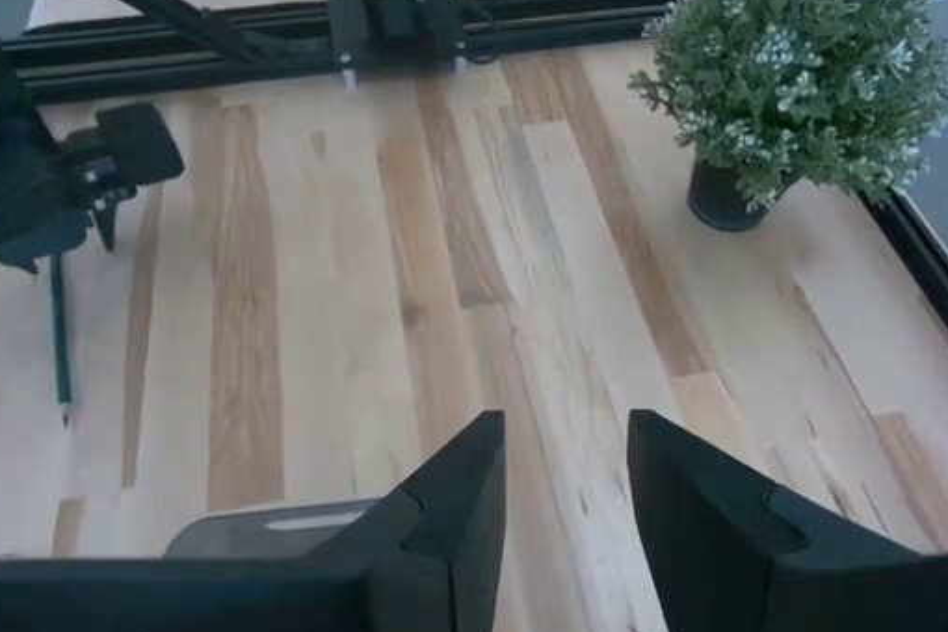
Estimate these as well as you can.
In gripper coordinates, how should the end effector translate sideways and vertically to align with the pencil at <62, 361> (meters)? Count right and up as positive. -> -0.318, -0.112
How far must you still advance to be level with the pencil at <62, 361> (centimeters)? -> 27.8
